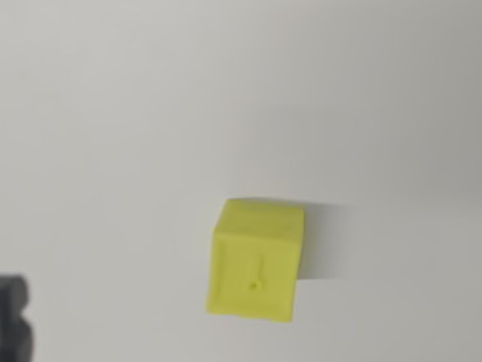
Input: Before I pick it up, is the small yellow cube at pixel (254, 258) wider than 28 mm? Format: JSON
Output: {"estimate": true}
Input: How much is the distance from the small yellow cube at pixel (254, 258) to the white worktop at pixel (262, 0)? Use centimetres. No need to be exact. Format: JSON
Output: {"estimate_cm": 16}
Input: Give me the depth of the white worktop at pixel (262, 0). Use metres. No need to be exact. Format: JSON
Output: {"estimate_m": 0.42}
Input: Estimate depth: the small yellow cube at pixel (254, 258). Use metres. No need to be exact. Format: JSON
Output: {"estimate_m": 0.41}
